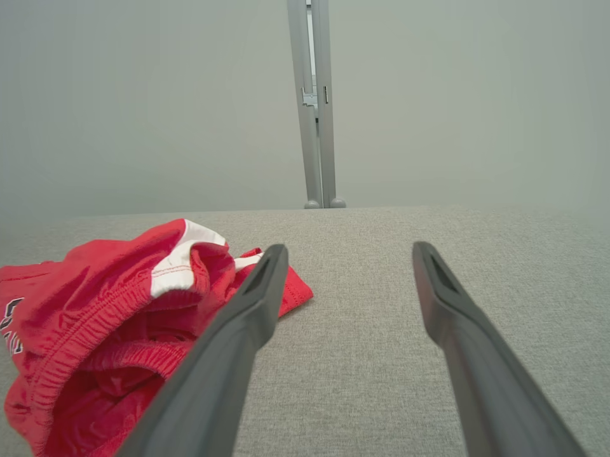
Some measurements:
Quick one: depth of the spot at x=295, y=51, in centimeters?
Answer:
63.8 centimeters
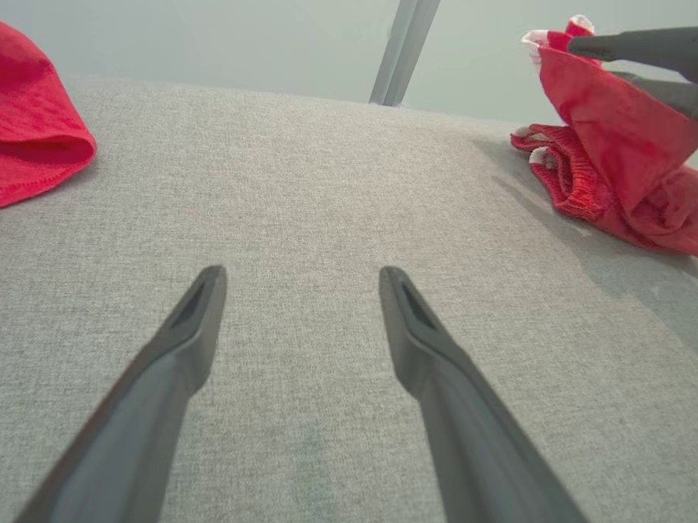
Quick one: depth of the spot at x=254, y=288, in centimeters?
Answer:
18.7 centimeters
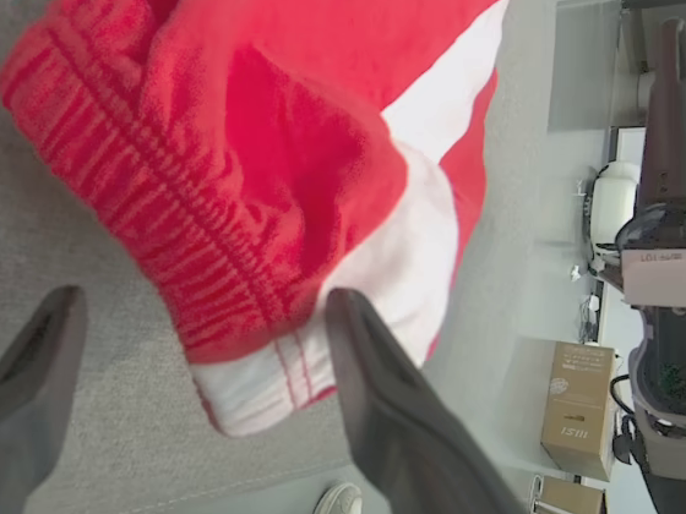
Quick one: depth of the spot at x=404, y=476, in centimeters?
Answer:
7.8 centimeters
